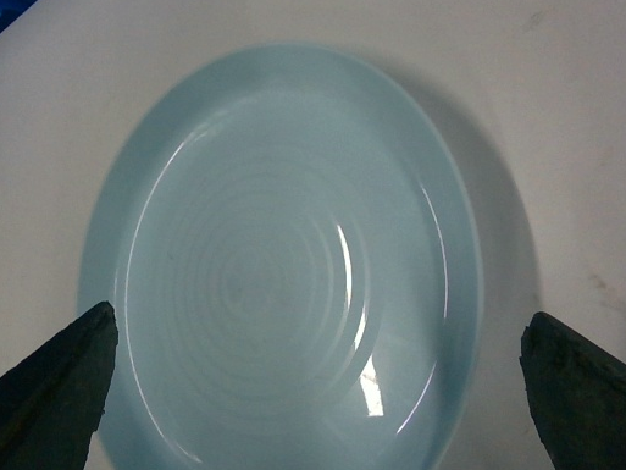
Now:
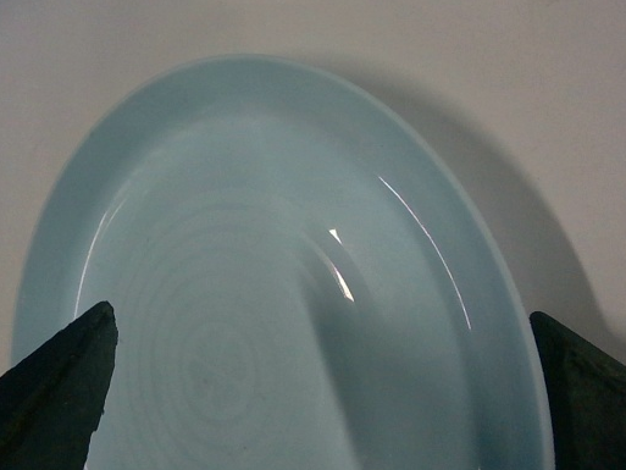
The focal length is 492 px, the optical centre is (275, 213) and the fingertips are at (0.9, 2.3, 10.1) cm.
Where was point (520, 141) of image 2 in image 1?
[495, 124]
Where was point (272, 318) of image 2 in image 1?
[299, 245]
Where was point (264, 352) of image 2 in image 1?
[289, 270]
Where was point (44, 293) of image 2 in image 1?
[113, 216]
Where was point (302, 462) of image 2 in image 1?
[308, 352]
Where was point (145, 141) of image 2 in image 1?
[212, 102]
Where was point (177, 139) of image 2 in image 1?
[239, 103]
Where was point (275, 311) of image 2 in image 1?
[301, 241]
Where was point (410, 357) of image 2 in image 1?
[399, 281]
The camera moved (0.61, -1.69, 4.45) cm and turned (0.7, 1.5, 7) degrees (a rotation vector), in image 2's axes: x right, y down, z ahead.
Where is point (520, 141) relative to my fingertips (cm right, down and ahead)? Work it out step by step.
In image 1: (495, 124)
Lens distortion: small
Without the rotation = (495, 124) rotated by (-0.7, -1.5, -7) degrees = (467, 106)
Parallax in x = 467 - 520 = -53 px
Pixels from centre = 467 - 275 = 192 px
Depth = (focal length × move right - pixels from centre × move ahead) / parallax = (492 × 0.61 - 192 × 4.45) / (-53) = (300.12 - 854.4) / (-53) = -554.28 / (-53) = 10.5 cm
Right of the camera = (x - centre x) × depth / focal length = (520 - 275) × 10.5 / 492 = 5.2 cm
Down from the camera = (y - centre y) × depth / focal length = (141 - 213) × 10.5 / 492 = -1.5 cm
Offset = (right, down, depth) - fingertips = (5.2, -1.5, 10.5) - (0.9, 2.3, 10.1) = (4.3, -3.8, 0.4) cm
Between the fingers? no
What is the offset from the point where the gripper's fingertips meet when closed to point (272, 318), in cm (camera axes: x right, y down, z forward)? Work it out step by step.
In image 1: (299, 245)
Lens distortion: small
Without the rotation = (299, 245) rotated by (-0.7, -1.5, -7) degrees = (290, 249)
Parallax in y = 249 - 318 = -69 px
Pixels from centre = 249 - 213 = 36 px
Depth = (focal length × move down - pixels from centre × move ahead) / parallax = (492 × (-1.69) - 36 × 4.45) / (-69) = (-831.48 - 160.2) / (-69) = -991.68 / (-69) = 14.4 cm
Right of the camera = (x - centre x) × depth / focal length = (272 - 275) × 14.4 / 492 = -0.1 cm
Down from the camera = (y - centre y) × depth / focal length = (318 - 213) × 14.4 / 492 = 3.1 cm
Offset = (right, down, depth) - fingertips = (-0.1, 3.1, 14.4) - (0.9, 2.3, 10.1) = (-1.0, 0.8, 4.3) cm
Between the fingers? no
